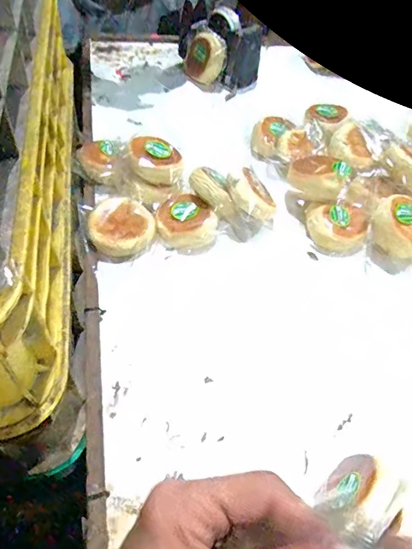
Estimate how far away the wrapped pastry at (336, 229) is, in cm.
62.1
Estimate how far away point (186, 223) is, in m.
0.583
